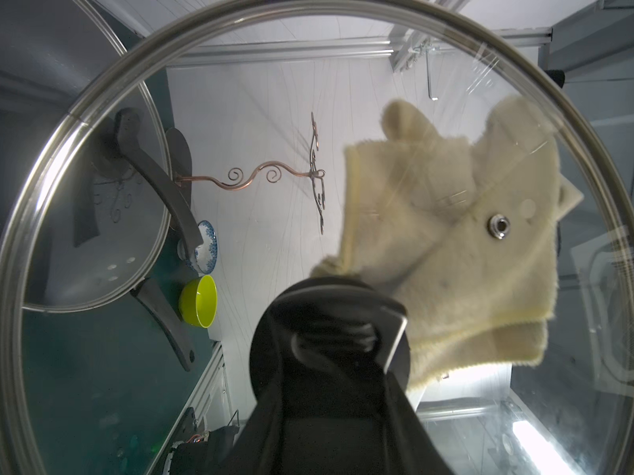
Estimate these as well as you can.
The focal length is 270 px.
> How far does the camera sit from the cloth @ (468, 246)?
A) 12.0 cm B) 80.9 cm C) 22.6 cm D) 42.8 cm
A
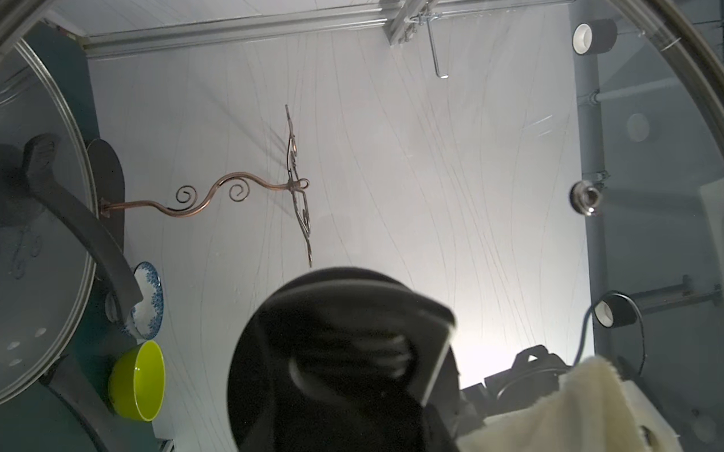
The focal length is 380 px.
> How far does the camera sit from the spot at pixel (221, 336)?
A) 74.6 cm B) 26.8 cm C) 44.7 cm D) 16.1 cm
A
